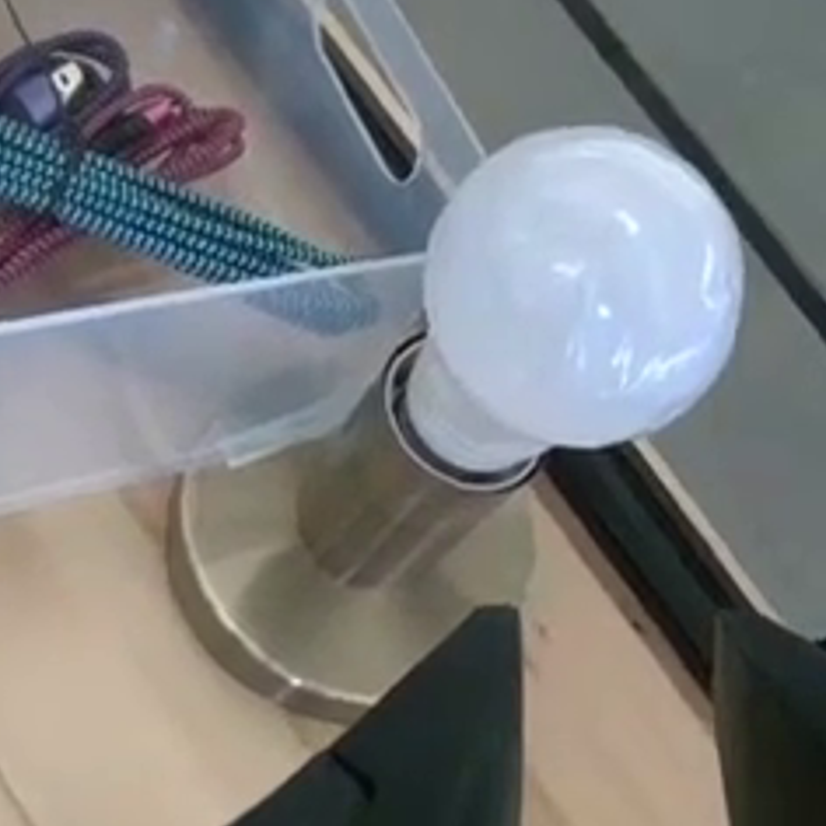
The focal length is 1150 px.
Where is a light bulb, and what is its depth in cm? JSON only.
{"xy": [586, 250], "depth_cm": 19.4}
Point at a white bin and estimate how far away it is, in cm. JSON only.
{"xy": [134, 379], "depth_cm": 22.5}
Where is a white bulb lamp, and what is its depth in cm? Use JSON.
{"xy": [351, 540], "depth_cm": 27.1}
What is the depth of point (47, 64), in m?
0.299
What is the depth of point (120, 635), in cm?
26.9
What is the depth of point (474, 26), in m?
1.899
